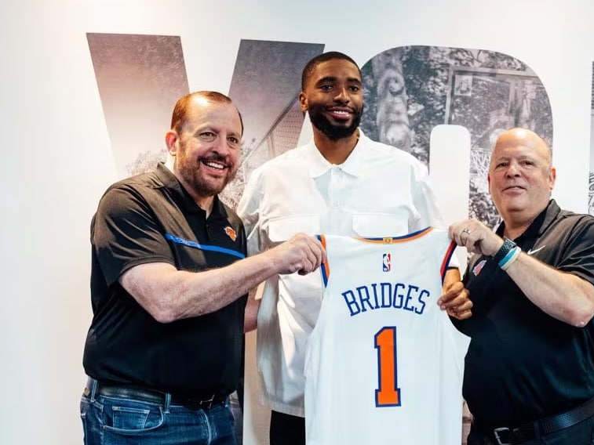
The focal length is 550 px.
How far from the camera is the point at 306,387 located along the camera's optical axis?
1.77 metres

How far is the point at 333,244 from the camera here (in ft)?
5.84

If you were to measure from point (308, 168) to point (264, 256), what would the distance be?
673 millimetres

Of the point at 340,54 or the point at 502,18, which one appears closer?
the point at 340,54

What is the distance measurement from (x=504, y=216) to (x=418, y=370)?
2.60 feet

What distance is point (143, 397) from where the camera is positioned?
1694mm

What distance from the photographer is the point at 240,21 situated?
2591 mm

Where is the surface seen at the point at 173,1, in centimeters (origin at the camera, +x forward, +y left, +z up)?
(256, 58, 103)

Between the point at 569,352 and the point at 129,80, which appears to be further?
the point at 129,80

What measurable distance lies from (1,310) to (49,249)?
35 cm

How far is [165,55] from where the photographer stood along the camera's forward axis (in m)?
2.56

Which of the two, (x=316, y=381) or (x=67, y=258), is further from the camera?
(x=67, y=258)

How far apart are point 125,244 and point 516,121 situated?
1.98 metres

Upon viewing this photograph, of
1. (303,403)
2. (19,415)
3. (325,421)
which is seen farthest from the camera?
(19,415)

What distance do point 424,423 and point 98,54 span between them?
2.10 metres

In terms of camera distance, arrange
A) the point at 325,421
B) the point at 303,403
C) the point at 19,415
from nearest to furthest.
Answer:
the point at 325,421 → the point at 303,403 → the point at 19,415

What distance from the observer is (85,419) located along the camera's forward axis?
1.77 metres

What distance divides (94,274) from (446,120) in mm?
1772

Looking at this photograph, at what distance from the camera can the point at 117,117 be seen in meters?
2.55

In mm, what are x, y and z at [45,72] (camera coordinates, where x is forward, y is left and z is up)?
(2531, 1163, 694)

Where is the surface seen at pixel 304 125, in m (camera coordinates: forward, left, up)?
(2.63, -0.04, 0.46)

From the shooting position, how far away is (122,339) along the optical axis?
1.70m

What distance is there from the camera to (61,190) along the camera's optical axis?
2543mm
